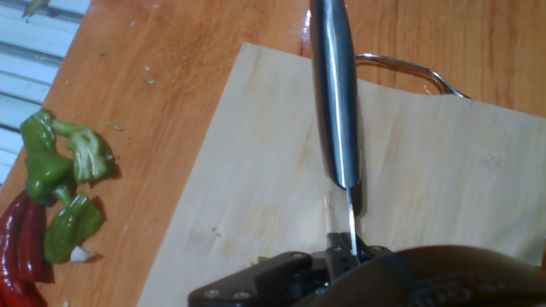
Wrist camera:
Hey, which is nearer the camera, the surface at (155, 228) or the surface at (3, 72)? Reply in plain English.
The nearer one is the surface at (155, 228).
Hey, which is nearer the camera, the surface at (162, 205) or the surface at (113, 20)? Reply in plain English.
The nearer one is the surface at (162, 205).
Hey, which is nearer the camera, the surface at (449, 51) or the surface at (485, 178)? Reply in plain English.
The nearer one is the surface at (485, 178).
